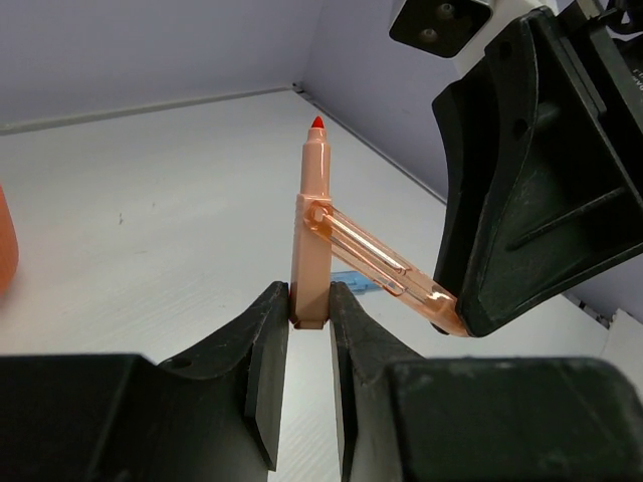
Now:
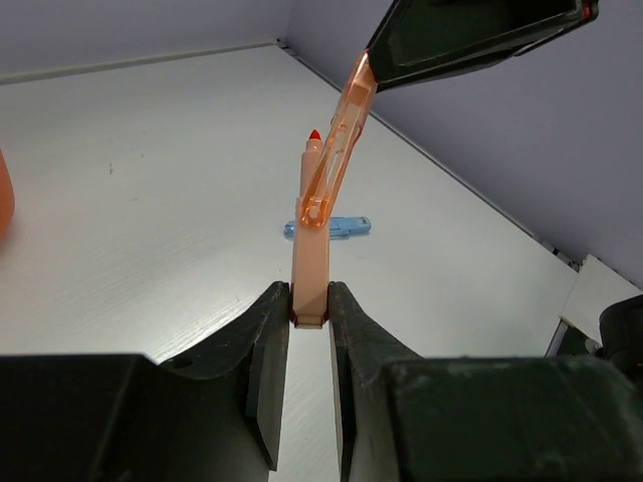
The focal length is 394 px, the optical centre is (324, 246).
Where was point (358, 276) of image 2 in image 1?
hidden
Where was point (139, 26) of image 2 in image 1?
[157, 73]
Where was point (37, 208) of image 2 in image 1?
[41, 261]
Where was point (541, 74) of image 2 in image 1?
hidden
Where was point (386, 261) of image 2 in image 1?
[404, 319]
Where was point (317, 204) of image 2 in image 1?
moved
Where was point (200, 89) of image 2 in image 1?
[215, 135]
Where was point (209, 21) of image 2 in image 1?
[226, 67]
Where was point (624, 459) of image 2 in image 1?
on the gripper
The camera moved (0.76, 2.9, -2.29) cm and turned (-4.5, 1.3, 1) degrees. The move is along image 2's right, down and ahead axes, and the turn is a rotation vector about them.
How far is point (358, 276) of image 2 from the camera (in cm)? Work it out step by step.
Same point in image 1: hidden, so can't triangulate
Depth by eye ≈ 46.5 cm
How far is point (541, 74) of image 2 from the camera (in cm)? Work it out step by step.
Same point in image 1: hidden, so can't triangulate
Depth by eye ≈ 58.7 cm
